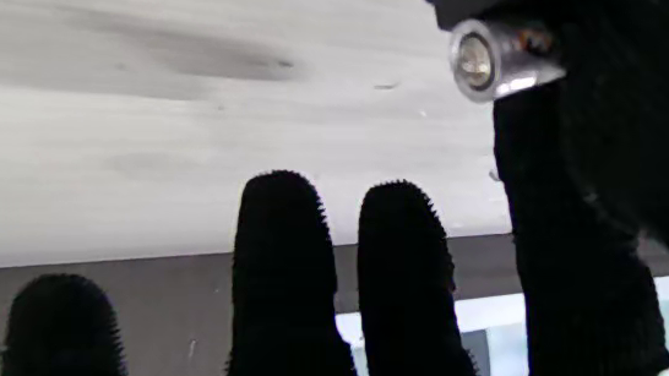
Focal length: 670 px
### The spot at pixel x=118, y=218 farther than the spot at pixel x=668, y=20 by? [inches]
8.2 inches.

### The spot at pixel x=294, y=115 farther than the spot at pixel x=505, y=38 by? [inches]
3.3 inches.

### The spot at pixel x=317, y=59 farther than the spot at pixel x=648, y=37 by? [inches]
2.3 inches.

